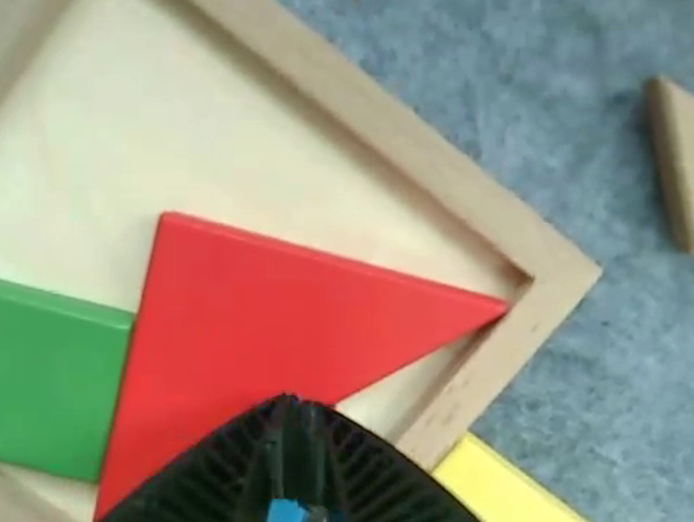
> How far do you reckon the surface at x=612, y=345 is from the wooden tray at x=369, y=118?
around 2.7 inches
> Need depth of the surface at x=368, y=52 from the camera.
around 5.0 inches
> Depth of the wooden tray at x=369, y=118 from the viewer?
around 4.8 inches
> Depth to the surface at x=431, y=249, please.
around 5.1 inches
